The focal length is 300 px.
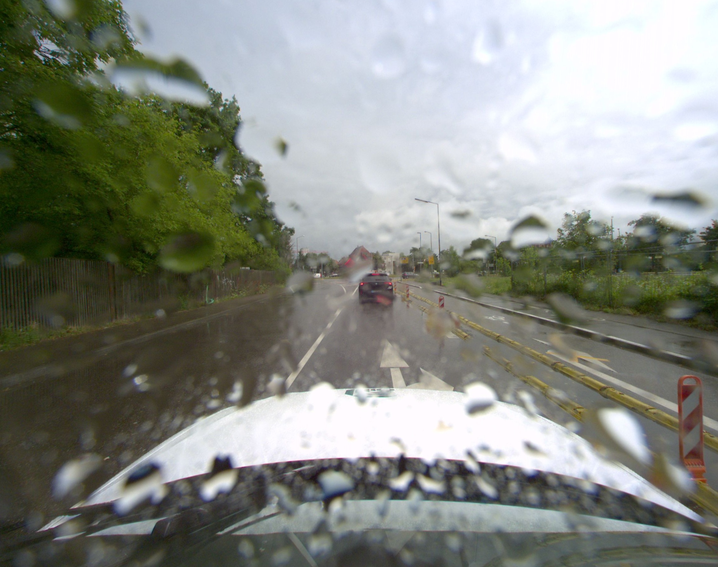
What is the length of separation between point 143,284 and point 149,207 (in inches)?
155

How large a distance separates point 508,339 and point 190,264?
1460 cm

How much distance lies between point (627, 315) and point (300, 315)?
1029 centimetres

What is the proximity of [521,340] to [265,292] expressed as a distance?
2234cm

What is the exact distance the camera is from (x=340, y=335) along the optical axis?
755 centimetres

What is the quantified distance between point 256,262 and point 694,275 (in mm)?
40176

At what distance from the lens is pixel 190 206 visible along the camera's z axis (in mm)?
11330

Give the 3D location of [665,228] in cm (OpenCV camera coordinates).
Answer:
(4631, -813, 4422)

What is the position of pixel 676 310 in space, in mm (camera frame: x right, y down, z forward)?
(8212, 680, 7616)

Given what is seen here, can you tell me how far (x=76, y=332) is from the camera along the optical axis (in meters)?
8.34

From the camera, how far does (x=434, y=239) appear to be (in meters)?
32.1

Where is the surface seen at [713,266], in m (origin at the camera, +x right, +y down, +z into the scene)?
(8.19, -0.39, 6.77)

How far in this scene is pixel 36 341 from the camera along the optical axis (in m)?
7.19

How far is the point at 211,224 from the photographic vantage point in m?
11.5

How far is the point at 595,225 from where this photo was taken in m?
19.4

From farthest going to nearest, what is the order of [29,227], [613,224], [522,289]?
[613,224]
[522,289]
[29,227]

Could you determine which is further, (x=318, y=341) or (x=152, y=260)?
(x=152, y=260)

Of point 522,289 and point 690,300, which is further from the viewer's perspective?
point 522,289

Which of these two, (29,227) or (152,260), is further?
(152,260)

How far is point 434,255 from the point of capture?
32310 millimetres

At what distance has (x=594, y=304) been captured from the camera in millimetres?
10390

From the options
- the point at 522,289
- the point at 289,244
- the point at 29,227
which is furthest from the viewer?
the point at 289,244

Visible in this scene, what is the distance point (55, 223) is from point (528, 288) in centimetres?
1937
